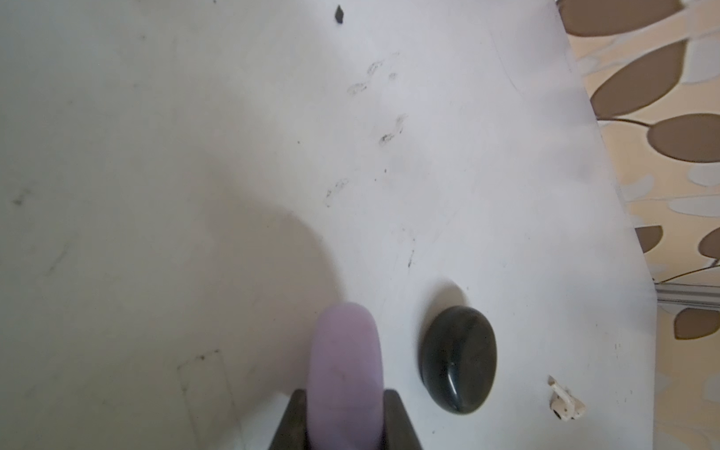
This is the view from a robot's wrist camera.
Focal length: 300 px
- So which is further, the spot at pixel (480, 359) or the spot at pixel (101, 285)?
- the spot at pixel (480, 359)
- How far away does the spot at pixel (189, 124) sit from the point where this was shot (cm)? No need to be exact.
- roughly 9 cm
- The spot at pixel (136, 72) or the spot at pixel (585, 236), farther from camera?
- the spot at pixel (585, 236)
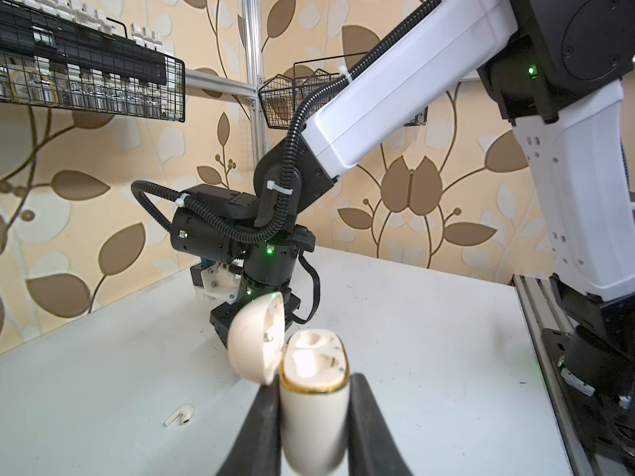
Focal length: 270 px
- So which is further, the spot at pixel (255, 46) or the spot at pixel (401, 72)?
- the spot at pixel (255, 46)
- How far away does the spot at pixel (170, 182) sit from the point where this was shot (cm)? No need to be exact.
- roughly 63 cm
- The spot at pixel (397, 252) or the spot at pixel (266, 281), farther from camera?
- the spot at pixel (397, 252)
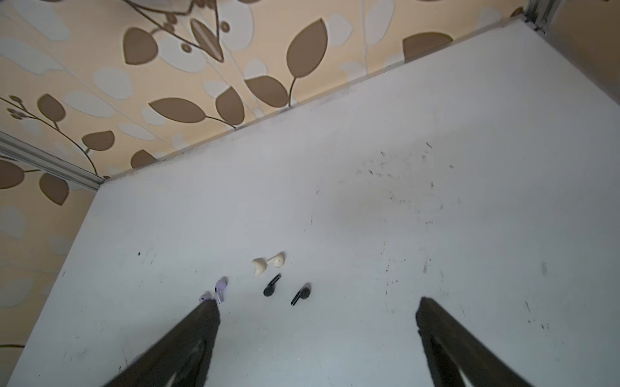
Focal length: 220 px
- So which is further, the spot at pixel (568, 145) or the spot at pixel (101, 83)?
- the spot at pixel (101, 83)
- How far away does the spot at pixel (319, 281) sit from the point where this was shot (cm)? No need to be exact.
- roughly 31 cm
- The spot at pixel (395, 100) or the spot at pixel (407, 203), farther from camera?
- the spot at pixel (395, 100)
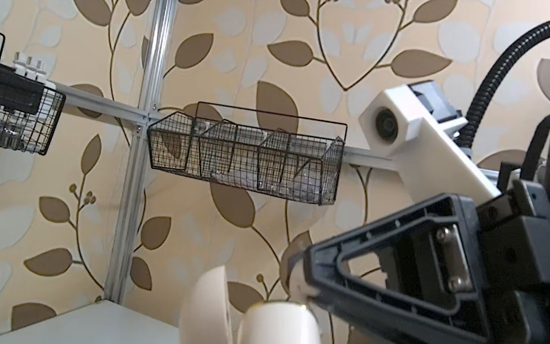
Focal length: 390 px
- So which is further, the spot at pixel (181, 289) or the spot at pixel (456, 203)?
- the spot at pixel (181, 289)
- How far away does the spot at pixel (98, 172) sit from the point where this was shot (cm)? No need to be exact.
- roughly 86 cm
- The spot at pixel (117, 250) or the spot at pixel (338, 289), farther from camera?
- the spot at pixel (117, 250)
